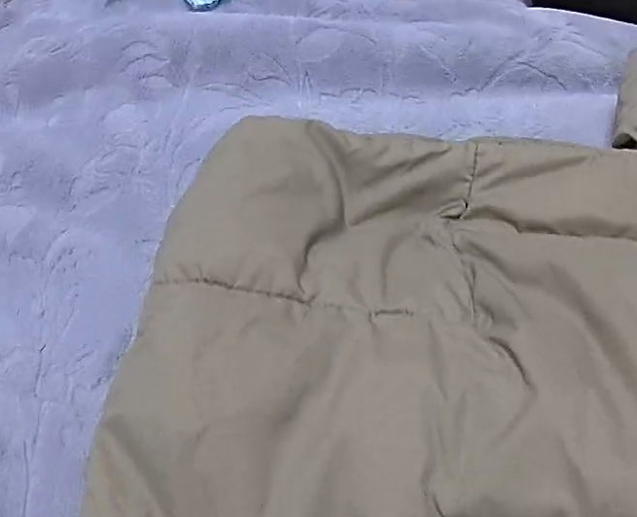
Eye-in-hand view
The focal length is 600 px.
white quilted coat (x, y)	not found
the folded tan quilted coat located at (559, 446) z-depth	154 mm
